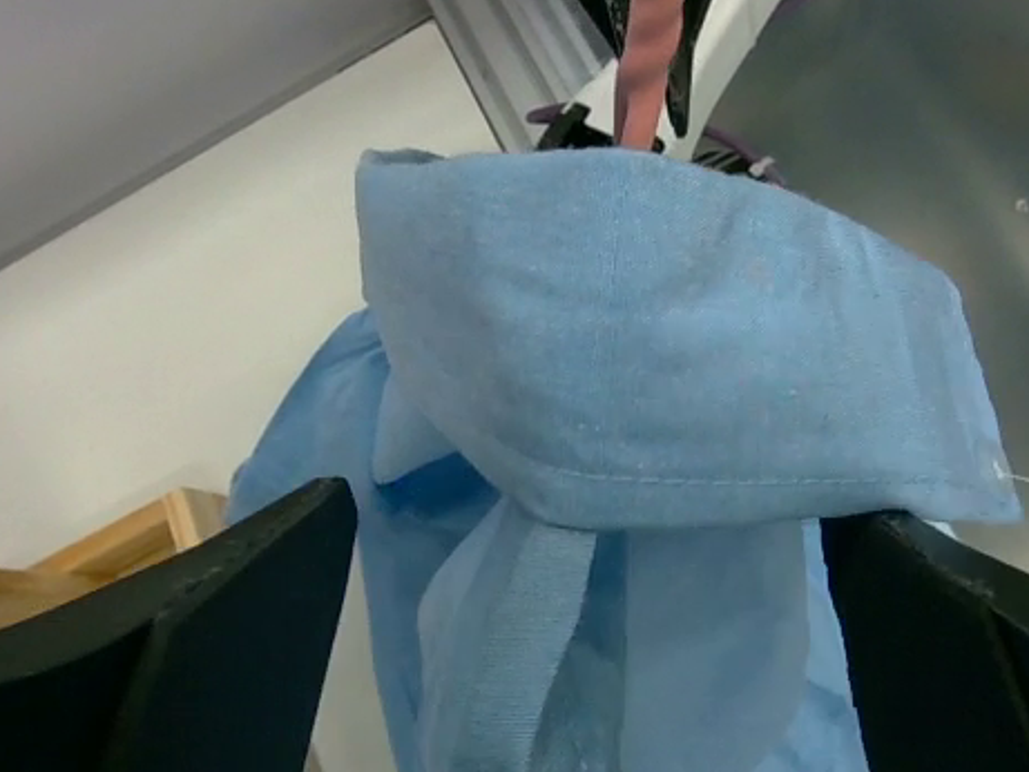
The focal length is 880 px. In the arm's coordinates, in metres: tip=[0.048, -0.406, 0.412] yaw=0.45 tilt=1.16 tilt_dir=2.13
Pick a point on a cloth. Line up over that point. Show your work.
Cloth: at (621, 364)
Spot straight below the gripper: (577, 499)
Gap right in the image: about 0.018 m
Gap up in the image: about 0.009 m
Image right, in the arm's axes = (cos(yaw), sin(yaw)) = (cos(0.45), sin(0.45)) = (0.900, 0.435)
Image up, in the arm's axes = (-sin(yaw), cos(yaw)) = (-0.435, 0.900)
Move = gap right * image right + gap up * image up = 0.018 * (0.900, 0.435) + 0.009 * (-0.435, 0.900) = (0.012, 0.016) m
New position = tip + move = (0.048, -0.406) + (0.012, 0.016) = (0.060, -0.390) m
Length of the move = sqrt(0.012^2 + 0.016^2) = 0.02000 m
Already lined up (within 0.02 m)? 0.02000 >= 0.02, so no
